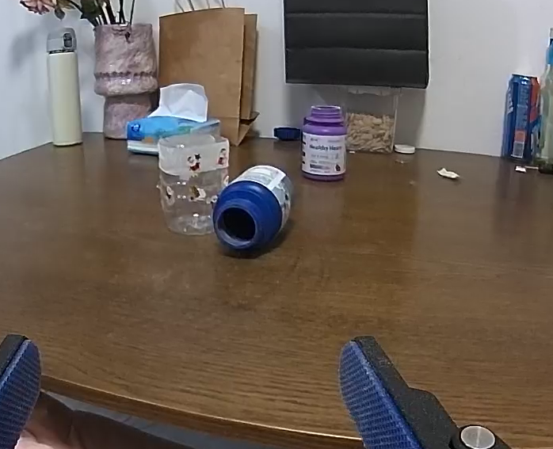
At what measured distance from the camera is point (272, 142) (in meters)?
0.947

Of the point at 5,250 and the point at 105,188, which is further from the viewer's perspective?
the point at 105,188

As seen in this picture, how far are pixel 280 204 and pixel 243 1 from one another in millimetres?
645

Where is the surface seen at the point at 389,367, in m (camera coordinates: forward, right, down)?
(0.103, 0.026, 0.031)

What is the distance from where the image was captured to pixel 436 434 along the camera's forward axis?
81 millimetres

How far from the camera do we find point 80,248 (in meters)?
0.432

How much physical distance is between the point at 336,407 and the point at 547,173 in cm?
73.6

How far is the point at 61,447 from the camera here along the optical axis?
0.356 metres

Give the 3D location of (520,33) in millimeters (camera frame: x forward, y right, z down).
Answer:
(828, 499, -364)

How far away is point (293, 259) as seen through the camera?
0.432 meters

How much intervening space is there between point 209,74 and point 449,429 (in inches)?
35.12

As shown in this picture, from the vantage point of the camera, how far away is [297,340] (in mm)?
310

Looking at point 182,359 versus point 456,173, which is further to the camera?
point 456,173

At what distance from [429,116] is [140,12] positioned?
0.645 m

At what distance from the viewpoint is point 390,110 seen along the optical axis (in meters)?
0.845

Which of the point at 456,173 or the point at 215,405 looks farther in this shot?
the point at 456,173

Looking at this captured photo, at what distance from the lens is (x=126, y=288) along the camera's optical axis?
1.204ft

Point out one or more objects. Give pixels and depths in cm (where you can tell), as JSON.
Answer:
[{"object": "clear printed glass", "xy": [192, 184]}, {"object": "purple jar", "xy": [323, 142], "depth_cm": 65.7}, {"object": "blue cup", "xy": [250, 211], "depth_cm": 40.8}]
